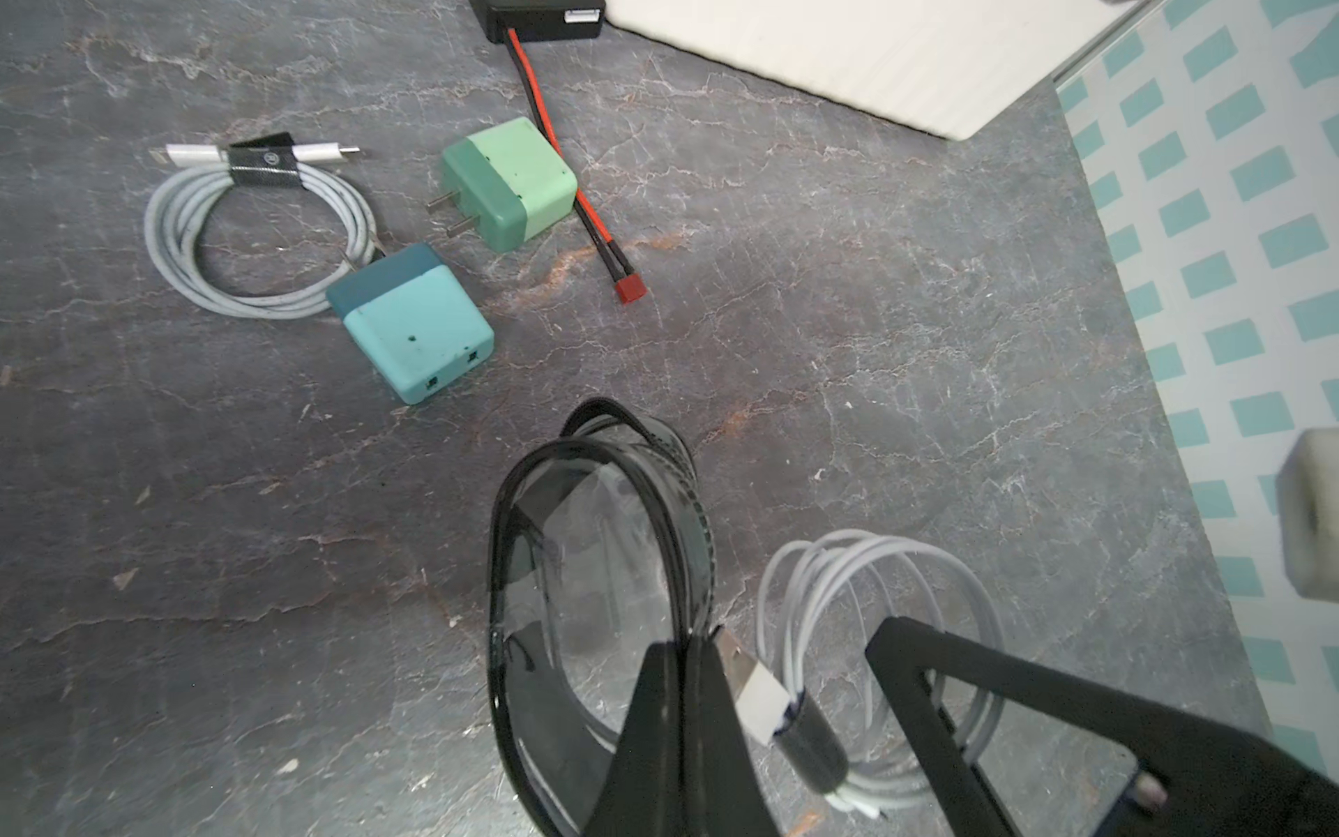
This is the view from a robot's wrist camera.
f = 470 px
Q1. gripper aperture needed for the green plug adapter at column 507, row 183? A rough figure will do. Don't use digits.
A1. Two inches.

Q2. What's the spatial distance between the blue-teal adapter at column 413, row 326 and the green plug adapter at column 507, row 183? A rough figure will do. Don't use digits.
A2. Three inches.

